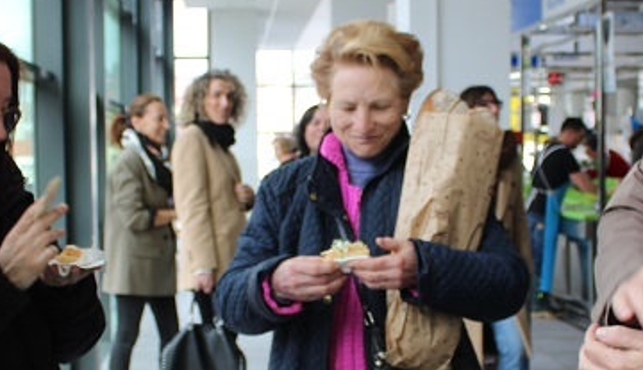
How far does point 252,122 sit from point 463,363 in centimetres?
1799

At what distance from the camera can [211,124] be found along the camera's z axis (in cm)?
561

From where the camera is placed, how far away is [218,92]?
18.8ft

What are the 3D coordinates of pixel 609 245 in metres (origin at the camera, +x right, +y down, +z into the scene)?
(0.49, 0.10, 1.81)

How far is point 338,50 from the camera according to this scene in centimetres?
245

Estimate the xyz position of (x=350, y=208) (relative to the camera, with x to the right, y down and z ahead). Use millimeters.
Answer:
(68, 55, 2468)

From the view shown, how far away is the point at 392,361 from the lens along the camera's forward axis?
91.1 inches

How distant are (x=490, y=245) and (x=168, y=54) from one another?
14.2 metres

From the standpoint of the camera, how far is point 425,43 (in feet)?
19.6

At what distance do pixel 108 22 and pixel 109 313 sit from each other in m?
2.87

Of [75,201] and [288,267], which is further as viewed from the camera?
[75,201]

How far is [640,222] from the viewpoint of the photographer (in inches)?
71.8

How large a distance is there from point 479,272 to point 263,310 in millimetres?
481

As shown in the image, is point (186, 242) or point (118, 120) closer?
point (186, 242)

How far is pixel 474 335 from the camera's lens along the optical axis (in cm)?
314

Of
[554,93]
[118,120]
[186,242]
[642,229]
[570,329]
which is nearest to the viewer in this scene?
[642,229]

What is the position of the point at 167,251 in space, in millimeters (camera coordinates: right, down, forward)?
(-872, 374, 5983)

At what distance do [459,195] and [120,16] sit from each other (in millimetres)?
9167

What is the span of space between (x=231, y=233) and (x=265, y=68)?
19937mm

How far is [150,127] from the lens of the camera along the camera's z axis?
622 centimetres

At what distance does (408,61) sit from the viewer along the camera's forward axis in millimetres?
2459

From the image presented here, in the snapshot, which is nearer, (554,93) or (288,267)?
(288,267)

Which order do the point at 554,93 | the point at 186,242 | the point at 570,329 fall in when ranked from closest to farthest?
the point at 186,242 < the point at 570,329 < the point at 554,93
